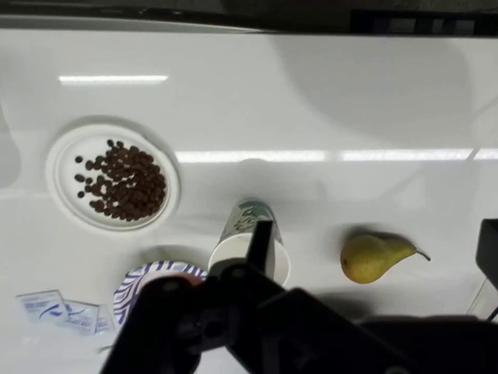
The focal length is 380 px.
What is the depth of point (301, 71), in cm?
43.3
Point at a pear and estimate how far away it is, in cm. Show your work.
Pixel: (373, 259)
Endpoints: (362, 234), (386, 270)
Apparent size = sqrt((386 - 362)^2 + (270 - 234)^2) = 43 px
Actual size: about 5.7 cm
Depth = focal length * actual size / apparent size = 380 * 5.7 / 43 = 50.4 cm
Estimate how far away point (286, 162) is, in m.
0.48
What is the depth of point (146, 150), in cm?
45.3
